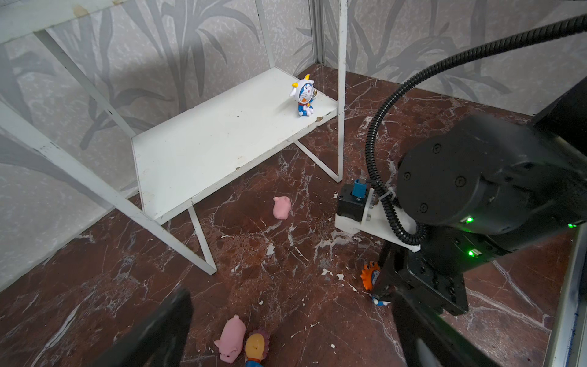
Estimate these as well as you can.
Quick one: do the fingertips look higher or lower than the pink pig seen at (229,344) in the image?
higher
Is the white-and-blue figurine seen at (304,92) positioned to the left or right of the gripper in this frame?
right
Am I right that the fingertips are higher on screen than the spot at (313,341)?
yes
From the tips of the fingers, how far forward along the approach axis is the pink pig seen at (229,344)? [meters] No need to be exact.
0.09 meters
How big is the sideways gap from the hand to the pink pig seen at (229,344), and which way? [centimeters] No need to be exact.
left: 8 centimeters
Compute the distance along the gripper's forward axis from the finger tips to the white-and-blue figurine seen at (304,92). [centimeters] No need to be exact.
23 centimeters
